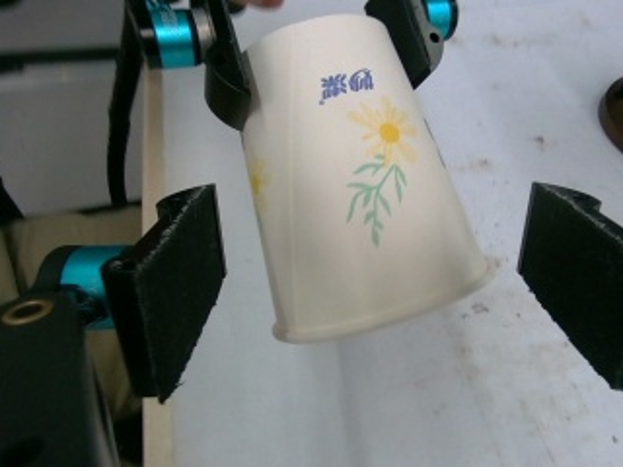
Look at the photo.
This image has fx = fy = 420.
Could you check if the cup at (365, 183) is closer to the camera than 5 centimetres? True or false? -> False.
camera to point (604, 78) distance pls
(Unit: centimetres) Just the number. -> 32.8
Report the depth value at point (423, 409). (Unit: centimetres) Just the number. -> 19.7
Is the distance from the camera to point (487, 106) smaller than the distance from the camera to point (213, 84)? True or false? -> False.
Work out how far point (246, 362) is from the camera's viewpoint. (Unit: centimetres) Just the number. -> 21.1
